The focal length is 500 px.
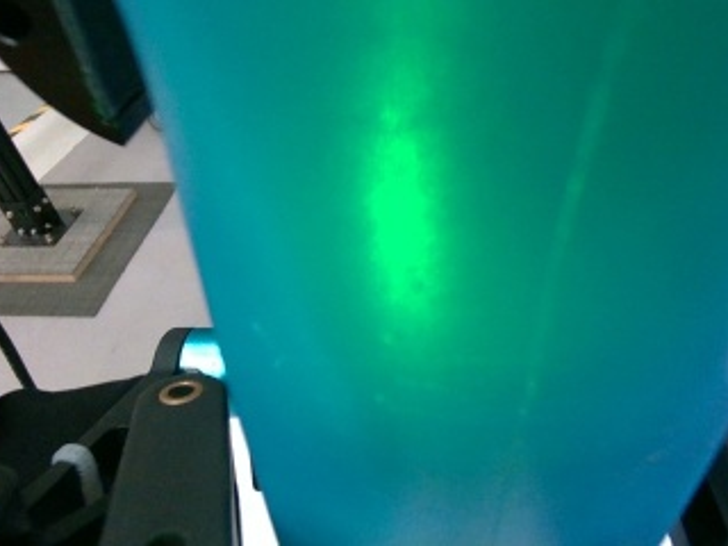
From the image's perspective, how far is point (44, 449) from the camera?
316 mm

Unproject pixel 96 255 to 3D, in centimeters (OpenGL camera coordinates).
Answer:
(-81.5, 5.3, -152.3)

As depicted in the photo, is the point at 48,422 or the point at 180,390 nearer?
the point at 180,390

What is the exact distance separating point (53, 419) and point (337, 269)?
14.56 inches

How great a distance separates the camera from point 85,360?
3.970 feet

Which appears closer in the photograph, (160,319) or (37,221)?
(160,319)

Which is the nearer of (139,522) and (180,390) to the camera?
(139,522)

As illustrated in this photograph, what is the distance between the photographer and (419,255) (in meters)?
0.04

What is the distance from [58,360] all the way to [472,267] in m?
1.41

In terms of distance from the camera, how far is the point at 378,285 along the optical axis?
0.149ft

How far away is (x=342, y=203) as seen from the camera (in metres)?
0.04

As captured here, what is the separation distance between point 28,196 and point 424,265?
5.944 feet

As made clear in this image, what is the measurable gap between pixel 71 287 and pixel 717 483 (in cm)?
160.8

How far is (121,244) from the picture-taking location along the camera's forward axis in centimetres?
155.5

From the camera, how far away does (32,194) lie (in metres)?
1.53

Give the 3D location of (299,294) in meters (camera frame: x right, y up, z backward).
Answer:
(-0.006, -0.002, -0.048)

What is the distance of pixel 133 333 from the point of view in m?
1.27

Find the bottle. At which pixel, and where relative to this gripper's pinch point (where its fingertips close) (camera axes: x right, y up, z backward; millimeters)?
(485, 262), offset (-1, 7, 69)
